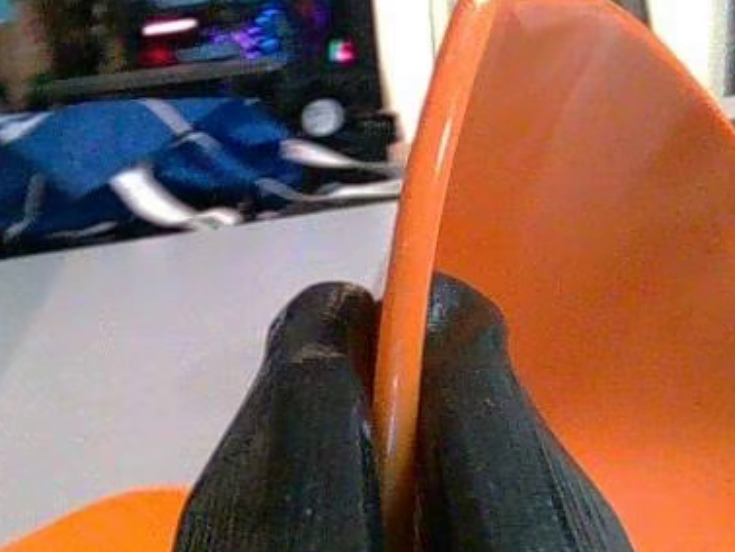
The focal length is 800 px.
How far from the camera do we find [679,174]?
0.544ft

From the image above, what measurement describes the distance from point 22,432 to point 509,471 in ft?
1.45

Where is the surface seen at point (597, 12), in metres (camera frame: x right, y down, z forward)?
(0.034, -0.039, 0.119)

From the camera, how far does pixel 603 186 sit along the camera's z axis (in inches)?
6.15

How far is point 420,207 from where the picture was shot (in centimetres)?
8.0

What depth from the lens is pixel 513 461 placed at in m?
0.07

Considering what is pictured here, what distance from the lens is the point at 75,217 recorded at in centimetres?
83.6

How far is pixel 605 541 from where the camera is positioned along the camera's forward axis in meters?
0.06

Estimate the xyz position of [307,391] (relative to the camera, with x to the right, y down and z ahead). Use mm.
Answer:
(-5, 10, 69)

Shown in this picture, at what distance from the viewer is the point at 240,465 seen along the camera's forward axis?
6.6cm

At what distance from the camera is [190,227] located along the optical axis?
82.4 cm

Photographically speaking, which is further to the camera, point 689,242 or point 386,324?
point 689,242

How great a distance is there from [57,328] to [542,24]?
54.4 cm

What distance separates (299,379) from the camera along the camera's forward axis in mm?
71

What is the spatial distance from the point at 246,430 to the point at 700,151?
0.13 metres

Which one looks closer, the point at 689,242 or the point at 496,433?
the point at 496,433

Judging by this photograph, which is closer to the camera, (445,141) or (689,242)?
(445,141)

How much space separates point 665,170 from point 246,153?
2.583 feet

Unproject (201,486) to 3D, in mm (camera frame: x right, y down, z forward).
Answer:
(-14, 18, 68)

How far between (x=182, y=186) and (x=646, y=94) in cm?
77.0

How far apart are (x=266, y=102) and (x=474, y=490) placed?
1.01 metres
